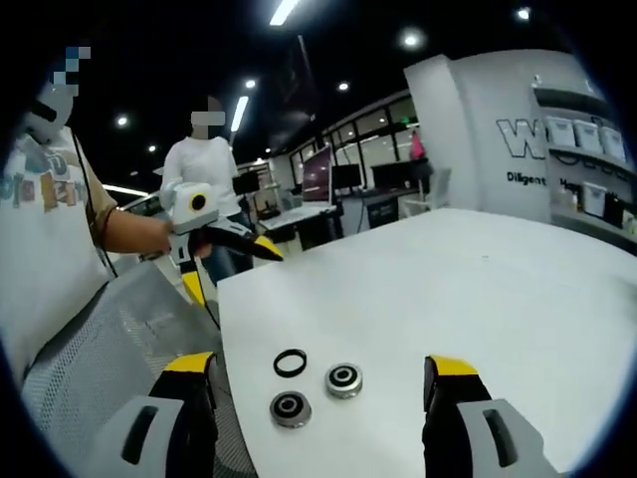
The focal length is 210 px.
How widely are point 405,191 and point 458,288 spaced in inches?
77.96

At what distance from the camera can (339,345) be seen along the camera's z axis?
0.27 m

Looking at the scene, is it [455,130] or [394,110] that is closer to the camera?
[455,130]

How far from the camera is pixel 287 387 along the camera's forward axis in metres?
0.21

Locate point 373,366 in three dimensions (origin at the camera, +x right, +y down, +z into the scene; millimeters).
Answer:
(64, 138, 223)

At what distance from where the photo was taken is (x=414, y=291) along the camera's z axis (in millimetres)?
358

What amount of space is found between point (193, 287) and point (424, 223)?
81.6 cm

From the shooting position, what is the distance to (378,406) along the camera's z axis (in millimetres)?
169

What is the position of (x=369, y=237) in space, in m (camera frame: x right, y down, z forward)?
(0.169, -0.054, 0.713)

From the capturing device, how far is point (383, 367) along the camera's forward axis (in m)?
0.22

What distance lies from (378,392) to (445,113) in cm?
232.6

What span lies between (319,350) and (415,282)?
0.23m

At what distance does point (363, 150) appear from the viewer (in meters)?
3.40

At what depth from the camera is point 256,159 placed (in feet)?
12.92

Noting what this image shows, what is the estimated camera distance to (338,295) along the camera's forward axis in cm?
40.1

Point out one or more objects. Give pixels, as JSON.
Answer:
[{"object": "ring", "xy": [290, 363]}]

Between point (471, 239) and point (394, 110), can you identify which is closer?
point (471, 239)

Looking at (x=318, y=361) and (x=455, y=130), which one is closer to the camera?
(x=318, y=361)
